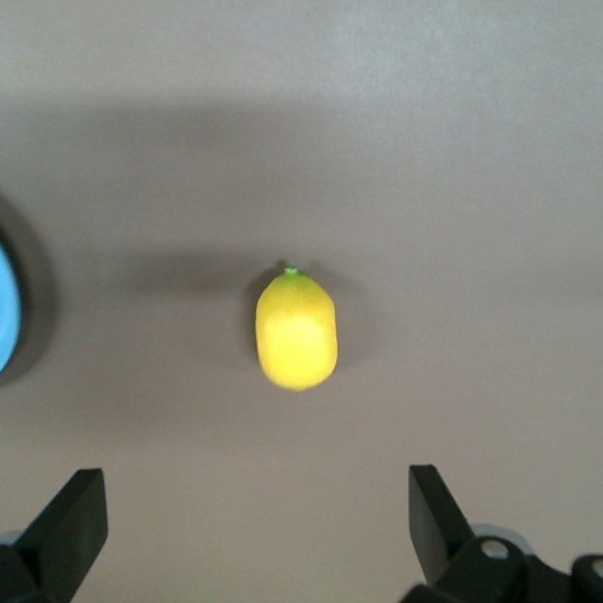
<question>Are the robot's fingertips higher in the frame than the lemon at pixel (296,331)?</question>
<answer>No.</answer>
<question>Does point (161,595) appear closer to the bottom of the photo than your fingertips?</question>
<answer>Yes.</answer>
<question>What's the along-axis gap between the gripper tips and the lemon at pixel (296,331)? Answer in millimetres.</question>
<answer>It's 187 millimetres.</answer>
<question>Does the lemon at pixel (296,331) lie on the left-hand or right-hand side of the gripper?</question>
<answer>right</answer>
